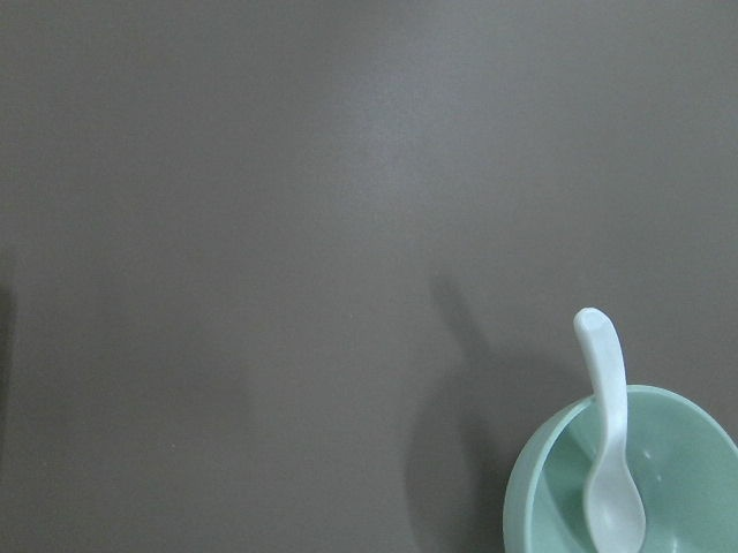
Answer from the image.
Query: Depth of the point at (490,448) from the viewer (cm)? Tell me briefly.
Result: 28.5 centimetres.
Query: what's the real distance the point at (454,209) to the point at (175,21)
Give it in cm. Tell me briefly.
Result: Best guess: 18.9 centimetres.
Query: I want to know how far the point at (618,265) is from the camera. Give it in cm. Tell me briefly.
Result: Depth: 34.1 centimetres.
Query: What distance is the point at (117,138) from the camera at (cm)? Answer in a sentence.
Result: The depth is 27.0 centimetres.
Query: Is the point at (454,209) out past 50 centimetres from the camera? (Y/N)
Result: N
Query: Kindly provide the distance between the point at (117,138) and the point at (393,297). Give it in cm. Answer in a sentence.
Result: That's roughly 16.4 centimetres.
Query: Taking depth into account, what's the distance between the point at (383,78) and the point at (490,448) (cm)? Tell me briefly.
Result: Looks like 22.3 centimetres.
